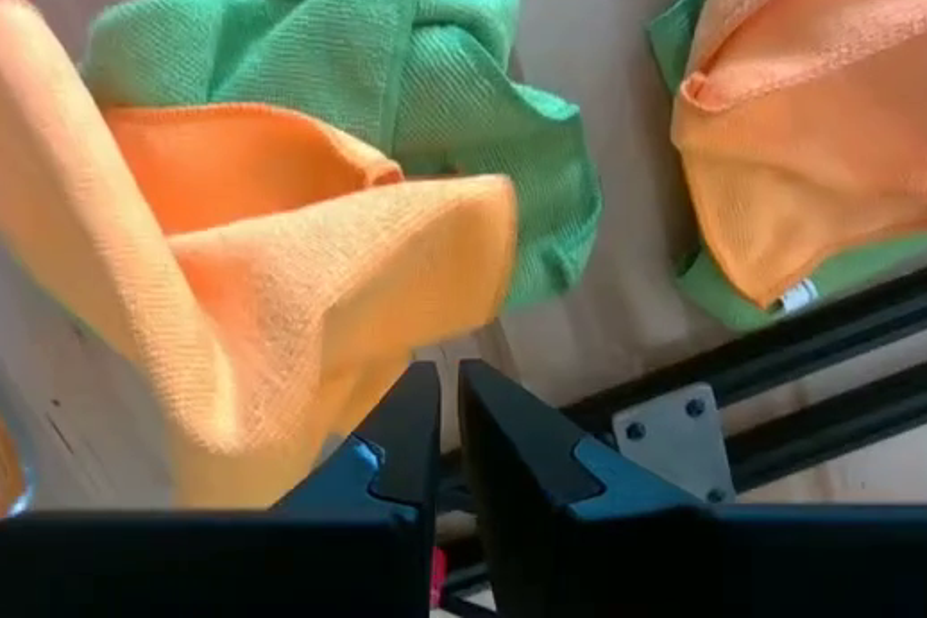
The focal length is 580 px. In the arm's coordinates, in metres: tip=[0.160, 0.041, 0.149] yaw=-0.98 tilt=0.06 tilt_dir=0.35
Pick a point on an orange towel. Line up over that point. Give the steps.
Orange towel: pixel (249, 262)
Going straight down, the gripper lands at: (434, 271)
Offset right in the picture ≈ -0.055 m
Offset up in the picture ≈ 0.007 m
Picture right, in the arm's axes = (cos(yaw), sin(yaw)) = (cos(-0.98), sin(-0.98)) = (0.557, -0.830)
Picture up, in the arm's axes = (-sin(yaw), cos(yaw)) = (0.830, 0.557)
Move = offset right × picture right + offset up × picture up = -0.055 × (0.557, -0.830) + 0.007 × (0.830, 0.557) = (-0.025, 0.050) m
Goal = tip + move = (0.160, 0.041) + (-0.025, 0.050) = (0.135, 0.091) m
Distance to move = √((-0.025)² + 0.050²) = 0.056 m
Lined up already (within 0.02 m)? 0.056 ≥ 0.02, so no
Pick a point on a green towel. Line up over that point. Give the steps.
Green towel: pixel (374, 63)
Going straight down, the gripper lands at: (434, 271)
Offset right in the picture ≈ -0.020 m
Offset up in the picture ≈ 0.066 m
Picture right, in the arm's axes = (cos(yaw), sin(yaw)) = (cos(-0.98), sin(-0.98)) = (0.557, -0.830)
Picture up, in the arm's axes = (-sin(yaw), cos(yaw)) = (0.830, 0.557)
Move = offset right × picture right + offset up × picture up = -0.020 × (0.557, -0.830) + 0.066 × (0.830, 0.557) = (0.044, 0.053) m
Goal = tip + move = (0.160, 0.041) + (0.044, 0.053) = (0.204, 0.094) m
Distance to move = √(0.044² + 0.053²) = 0.069 m
Lined up already (within 0.02 m)? 0.069 ≥ 0.02, so no
